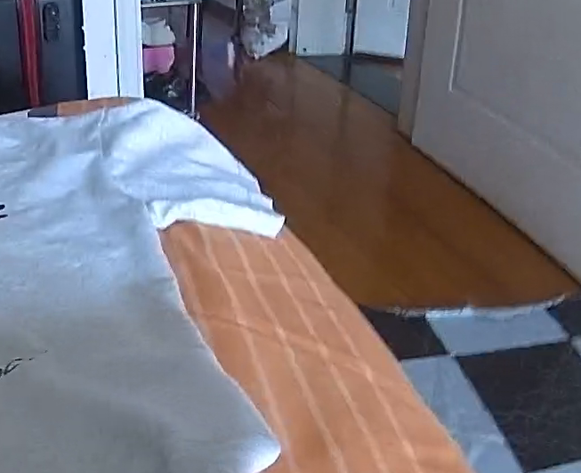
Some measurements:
Input: How far do you reckon pixel (548, 172) is from pixel (461, 362), in inches? A rough figure will do.
Output: roughly 22 inches
Input: Looking at this photo, what's the depth of pixel (360, 125), in inches? A rough figure will do.
Output: roughly 80 inches
Input: What's the distance to pixel (461, 362) from the camera position, in inches? A rough figure will do.
Output: roughly 43 inches
Input: the depth at pixel (548, 172), in inches? A rough figure will do.
Output: roughly 55 inches
Input: Which is the more distant of pixel (180, 216) and pixel (580, 354)?
Output: pixel (580, 354)
Input: Which is farther away in this picture, pixel (166, 223) or pixel (388, 128)?
Output: pixel (388, 128)
Input: Give the 3D distance separating pixel (388, 128) and pixel (360, 125). (in inches) A rough figure will do.
Output: roughly 3 inches
Input: how far between pixel (180, 216) and pixel (580, 354)
(in inches) A rough figure will do.
Output: roughly 36 inches
